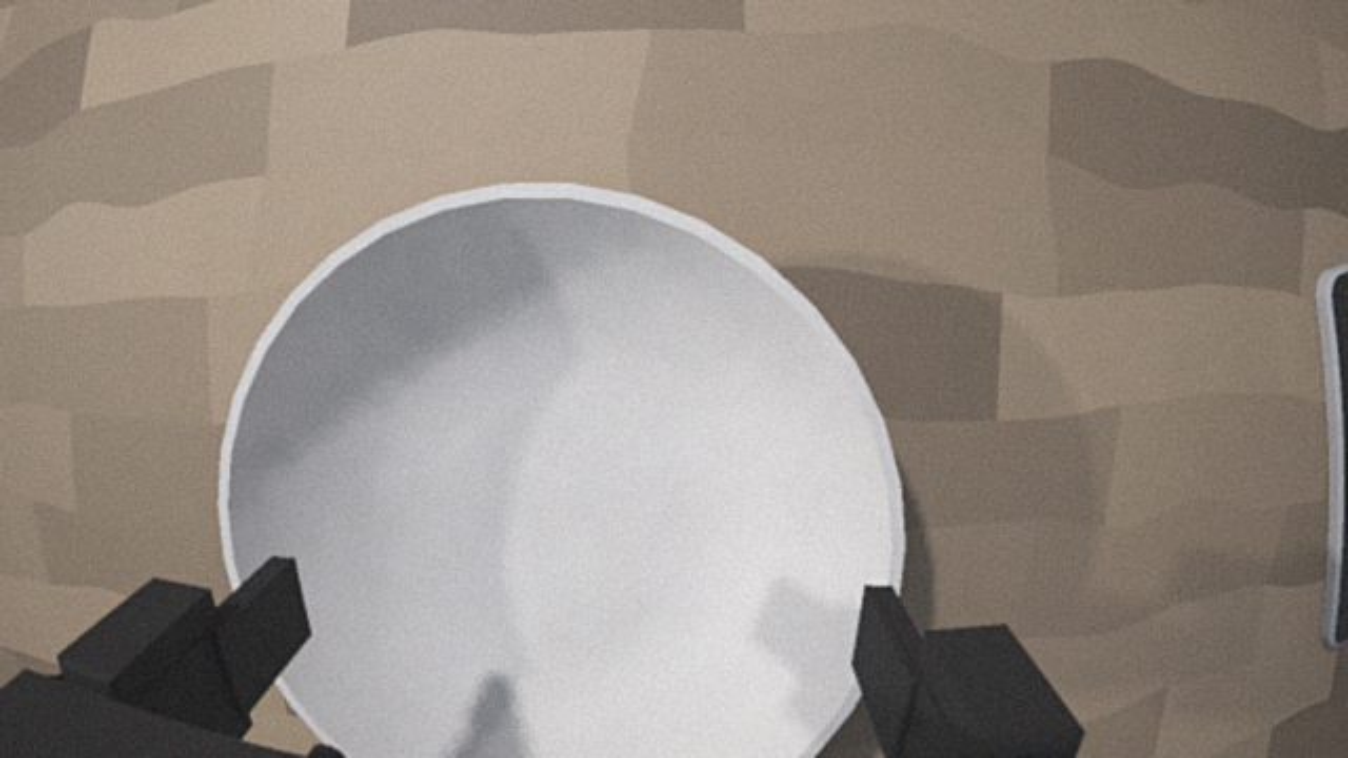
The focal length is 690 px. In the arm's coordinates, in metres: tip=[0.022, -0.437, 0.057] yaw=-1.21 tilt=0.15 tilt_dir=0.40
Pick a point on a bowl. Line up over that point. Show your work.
Bowl: at (561, 487)
Going straight down, the gripper lands at: (599, 532)
Offset right in the picture ≈ -0.010 m
Offset up in the picture ≈ 0.012 m
Picture right, in the arm's axes = (cos(yaw), sin(yaw)) = (cos(-1.21), sin(-1.21)) = (0.353, -0.936)
Picture up, in the arm's axes = (-sin(yaw), cos(yaw)) = (0.936, 0.353)
Move = offset right × picture right + offset up × picture up = -0.010 × (0.353, -0.936) + 0.012 × (0.936, 0.353) = (0.008, 0.014) m
Target = tip + move = (0.022, -0.437) + (0.008, 0.014) = (0.030, -0.423) m
Length of the move = √(0.008² + 0.014²) = 0.016 m
Lined up to begin with (within 0.02 m)? 0.016 < 0.02, so yes
